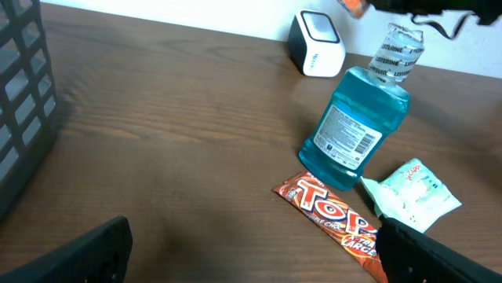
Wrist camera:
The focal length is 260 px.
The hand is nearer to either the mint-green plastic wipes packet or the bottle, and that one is the bottle.
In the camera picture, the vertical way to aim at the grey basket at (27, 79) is up.
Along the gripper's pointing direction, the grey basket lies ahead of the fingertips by 12.4 centimetres.
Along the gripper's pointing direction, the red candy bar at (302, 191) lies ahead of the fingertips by 15.1 centimetres.
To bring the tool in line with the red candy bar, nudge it right.
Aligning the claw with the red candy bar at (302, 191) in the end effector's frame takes 5.3 centimetres right and 9.5 centimetres down.
